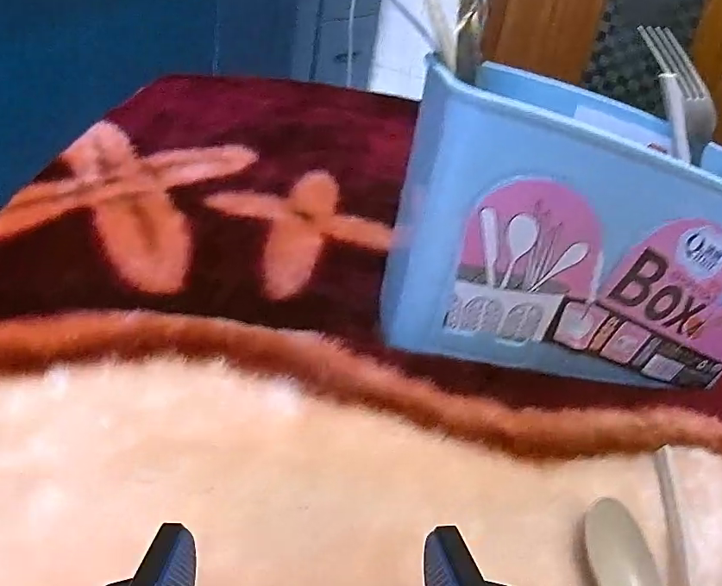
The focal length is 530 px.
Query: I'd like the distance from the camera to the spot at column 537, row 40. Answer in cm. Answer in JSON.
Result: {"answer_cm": 123.7}
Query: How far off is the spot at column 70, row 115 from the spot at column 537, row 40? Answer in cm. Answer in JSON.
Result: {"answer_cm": 112.8}
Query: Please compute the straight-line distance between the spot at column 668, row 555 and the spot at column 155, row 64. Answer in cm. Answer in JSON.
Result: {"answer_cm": 84.8}
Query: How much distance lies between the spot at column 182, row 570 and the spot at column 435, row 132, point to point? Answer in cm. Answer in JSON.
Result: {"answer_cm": 15.2}
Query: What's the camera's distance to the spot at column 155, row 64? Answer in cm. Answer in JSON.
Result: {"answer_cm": 73.3}
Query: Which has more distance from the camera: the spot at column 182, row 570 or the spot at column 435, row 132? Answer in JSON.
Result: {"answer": "spot at column 435, row 132"}
